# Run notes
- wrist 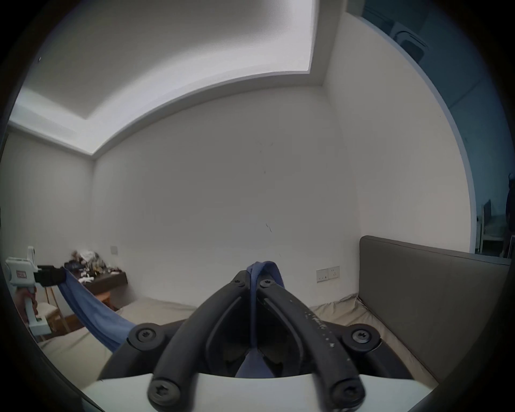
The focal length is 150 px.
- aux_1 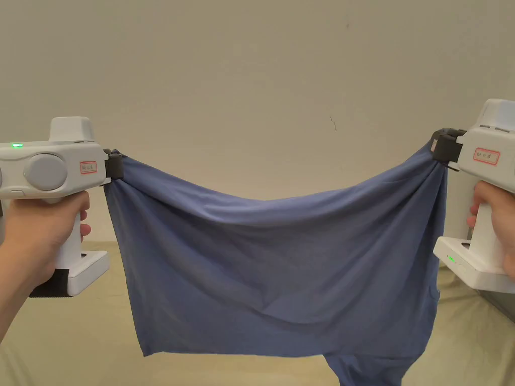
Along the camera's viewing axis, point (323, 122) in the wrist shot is 1030 millimeters out.
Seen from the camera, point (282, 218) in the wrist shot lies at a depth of 1017 millimeters.
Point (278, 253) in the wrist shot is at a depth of 1003 millimeters.
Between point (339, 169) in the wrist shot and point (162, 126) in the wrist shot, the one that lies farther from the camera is point (162, 126) in the wrist shot.
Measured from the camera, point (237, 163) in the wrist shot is 1086 millimeters away.
